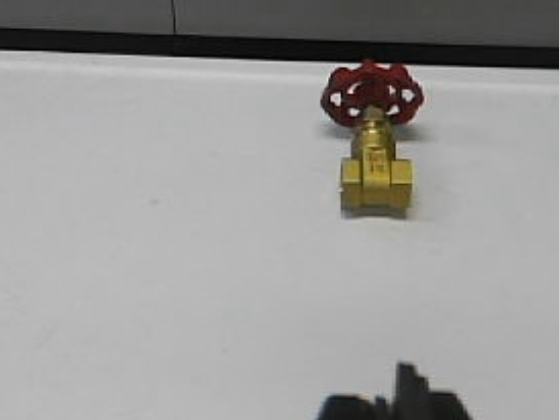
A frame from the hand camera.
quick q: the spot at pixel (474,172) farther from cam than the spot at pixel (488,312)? Yes.
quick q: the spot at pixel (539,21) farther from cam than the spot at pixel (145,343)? Yes.
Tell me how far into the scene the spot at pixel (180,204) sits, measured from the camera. 19.4 in.
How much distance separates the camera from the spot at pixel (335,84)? 20.1 in.
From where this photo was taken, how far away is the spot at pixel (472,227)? 19.0 in.
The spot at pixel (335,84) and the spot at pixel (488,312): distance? 5.7 in.
